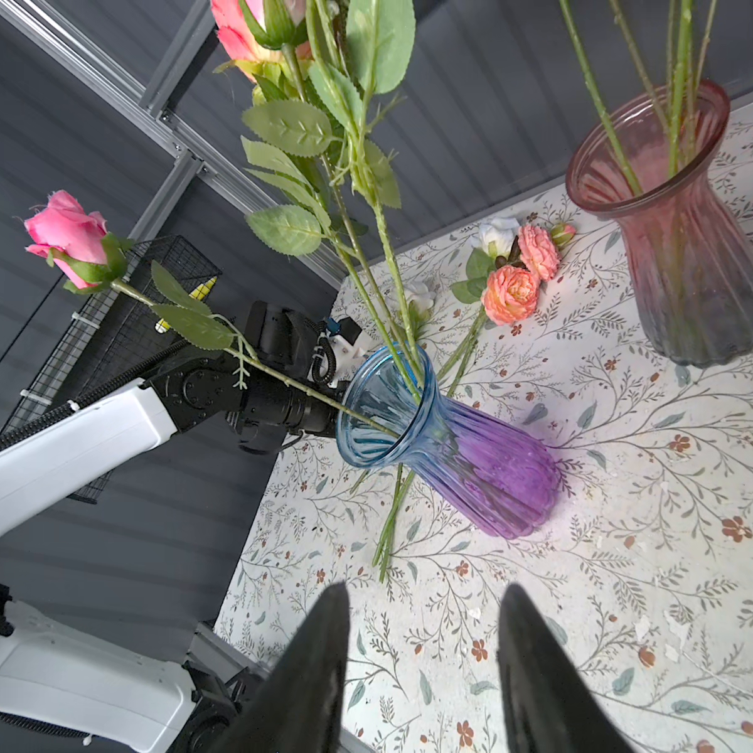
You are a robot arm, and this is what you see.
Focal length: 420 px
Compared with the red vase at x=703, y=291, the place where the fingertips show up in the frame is lower.
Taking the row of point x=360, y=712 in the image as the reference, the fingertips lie above it.
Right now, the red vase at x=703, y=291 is 33.0 centimeters from the gripper tips.
